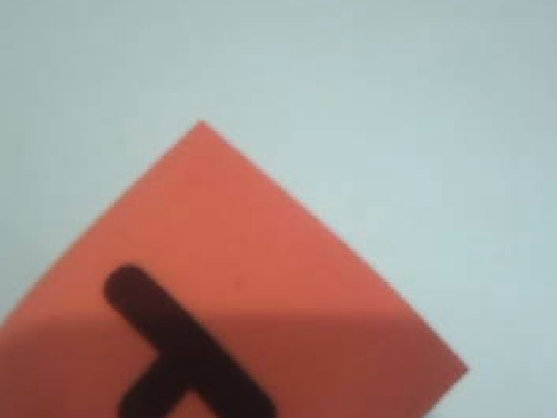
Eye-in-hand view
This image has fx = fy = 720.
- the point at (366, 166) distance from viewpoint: 0.284 meters
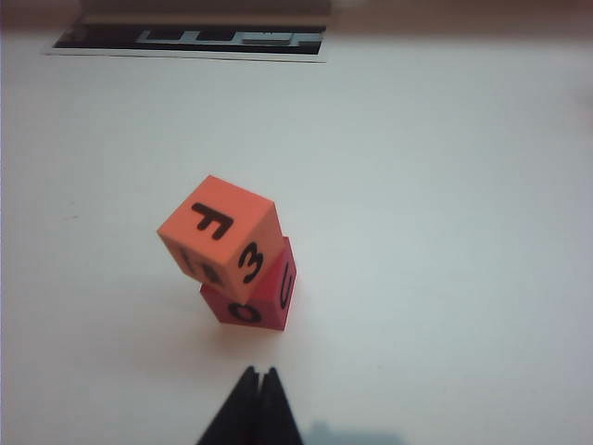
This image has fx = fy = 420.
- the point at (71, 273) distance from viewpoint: 0.356 meters
